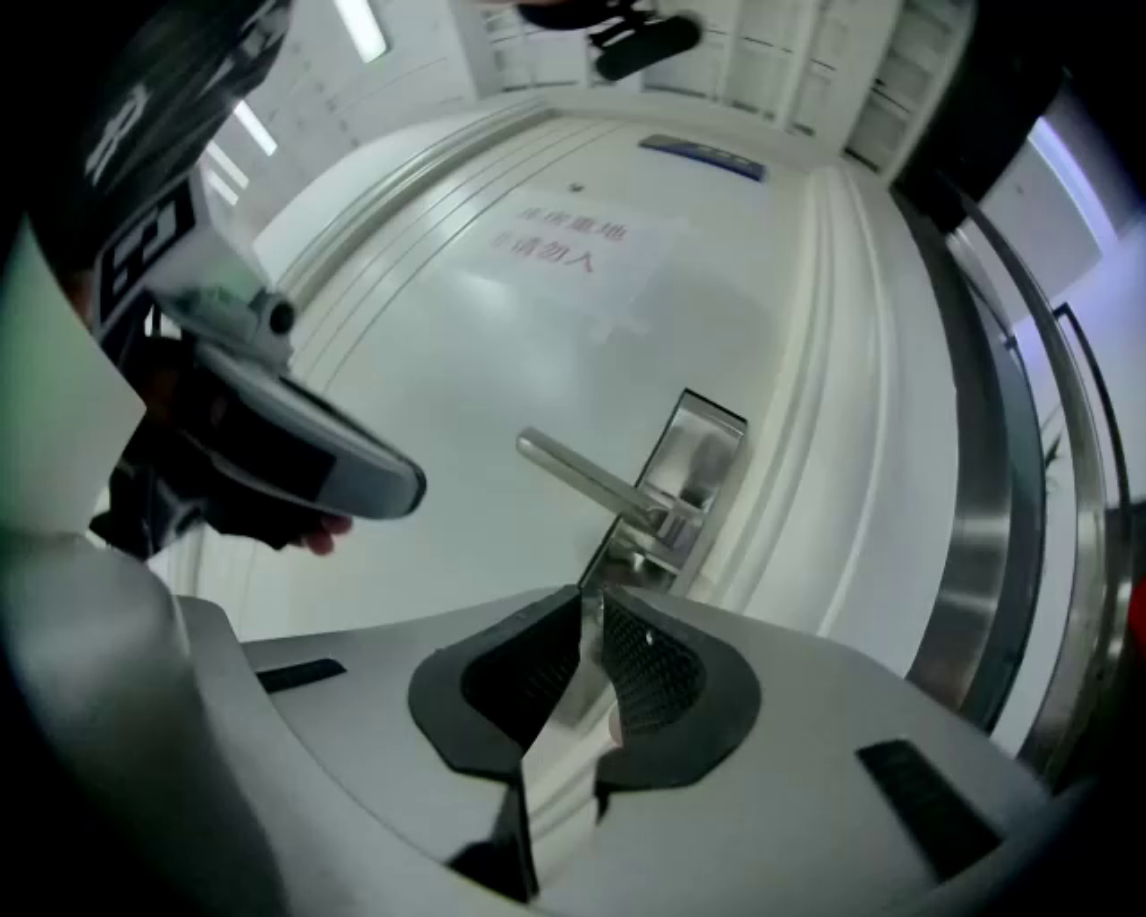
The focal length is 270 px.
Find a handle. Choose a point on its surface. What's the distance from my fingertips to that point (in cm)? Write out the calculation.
Where the fingertips would meet: at (560, 582), depth ≈ 10.7 cm
Handle: at (543, 450), depth ≈ 17.9 cm
Forward = object depth − fingertip depth = 17.9 − 10.7 = 7.2 cm
Right of the fingertips ≈ -1.6 cm
Down from the fingertips ≈ -5.6 cm
Total distance = √(forward² + right² + down²) = √(7.2² + (-1.6)² + (-5.6)²) = 9.3 cm
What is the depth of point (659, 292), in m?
0.276
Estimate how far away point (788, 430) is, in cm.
20.4
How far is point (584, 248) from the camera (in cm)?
29.6
